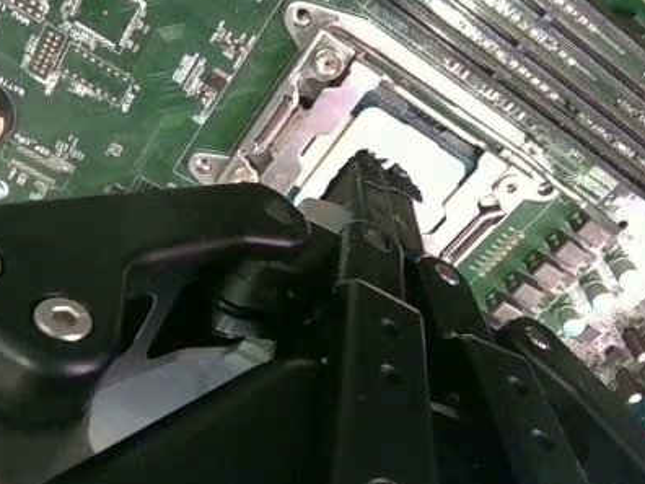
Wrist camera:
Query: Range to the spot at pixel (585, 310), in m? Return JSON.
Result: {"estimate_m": 0.232}
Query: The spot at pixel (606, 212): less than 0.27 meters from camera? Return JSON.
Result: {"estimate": true}
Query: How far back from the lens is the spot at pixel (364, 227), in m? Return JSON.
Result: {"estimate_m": 0.123}
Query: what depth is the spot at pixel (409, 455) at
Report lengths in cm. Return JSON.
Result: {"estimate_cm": 7.1}
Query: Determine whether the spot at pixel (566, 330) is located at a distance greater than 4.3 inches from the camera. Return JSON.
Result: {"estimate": true}
